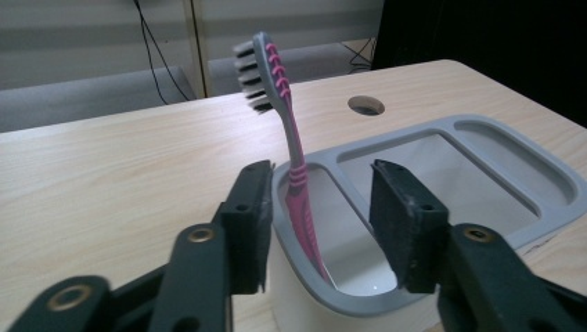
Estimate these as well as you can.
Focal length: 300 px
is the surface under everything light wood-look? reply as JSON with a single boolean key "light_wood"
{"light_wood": true}
If I drew a straight line from the grey holder near <445, 127> to the spot at pixel <458, 21>, how long would it be, in centimeters? Return JSON.
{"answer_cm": 122.8}
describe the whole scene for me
A pink and grey toothbrush stands in a white holder with a grey divided rim, on a light wood-look tabletop. Two black gripper fingers reach in from the bottom of the view, one on either side of the holder's front section. Behind the table there are some thin dark cables, a pale panel and a dark area at the upper right.
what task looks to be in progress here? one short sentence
The gripper seems to be picking up a toothbrush from a holder or putting it in.
